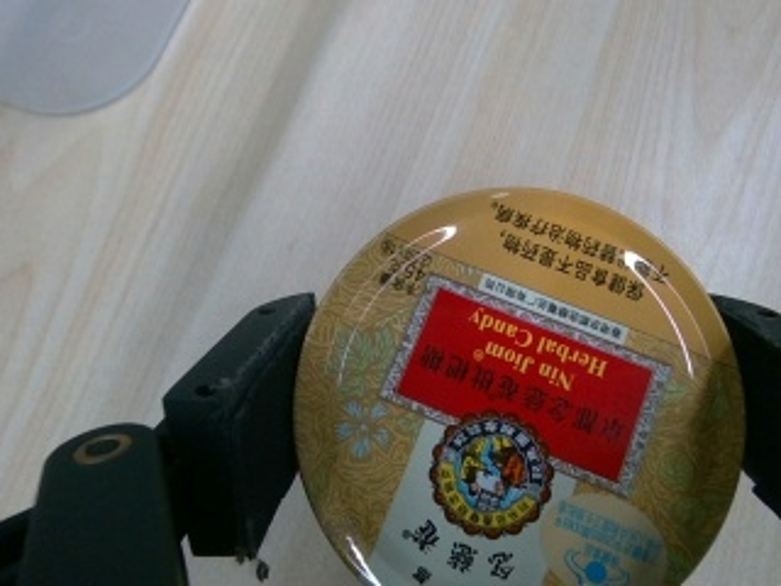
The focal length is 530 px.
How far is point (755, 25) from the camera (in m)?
0.161
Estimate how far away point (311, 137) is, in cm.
15.1
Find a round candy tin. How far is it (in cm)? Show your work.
Position in the image: (521, 421)
Edges: (298, 387), (738, 387)
Span in pixels = 738 - 298 = 440 px
Actual span ~ 6.6 cm
Depth = focal length * actual span / span in pixels = 530 * 6.6 / 440 = 8.0 cm
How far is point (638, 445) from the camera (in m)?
0.076
